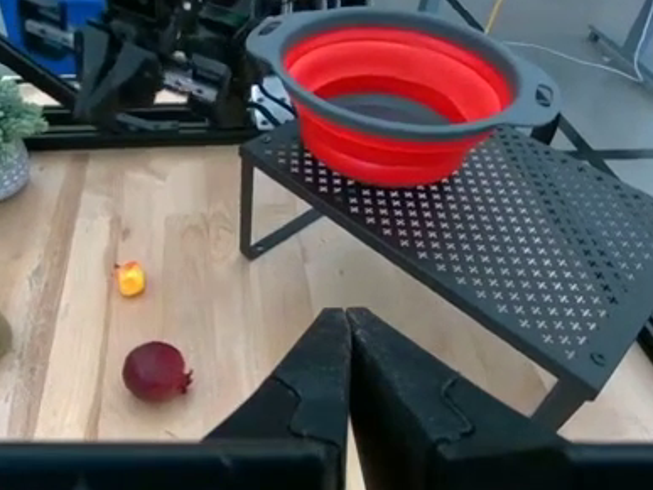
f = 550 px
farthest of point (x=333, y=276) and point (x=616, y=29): point (x=616, y=29)
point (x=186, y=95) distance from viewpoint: 0.471 meters
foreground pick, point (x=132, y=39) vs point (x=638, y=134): point (x=132, y=39)
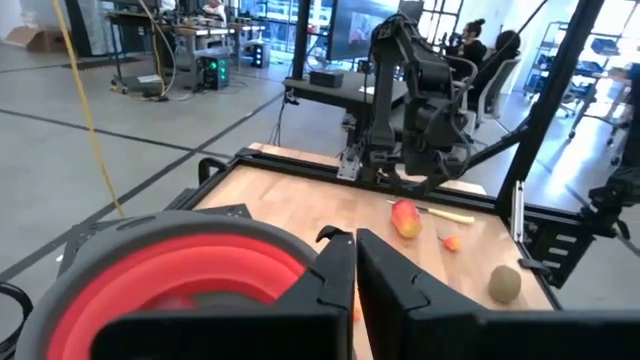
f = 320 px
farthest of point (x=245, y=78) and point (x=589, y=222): point (x=245, y=78)
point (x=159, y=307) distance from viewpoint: 0.263 meters
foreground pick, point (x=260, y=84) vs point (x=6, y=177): point (x=6, y=177)
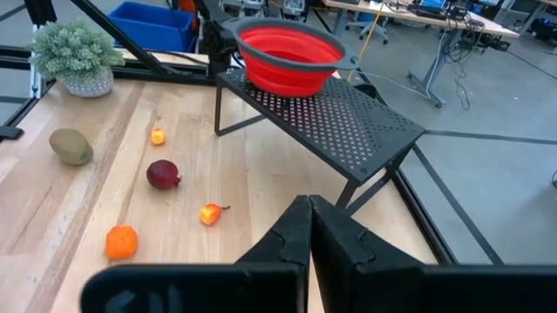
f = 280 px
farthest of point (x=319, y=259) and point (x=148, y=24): point (x=148, y=24)
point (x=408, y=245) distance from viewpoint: 0.472 meters
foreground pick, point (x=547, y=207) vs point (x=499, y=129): point (x=547, y=207)
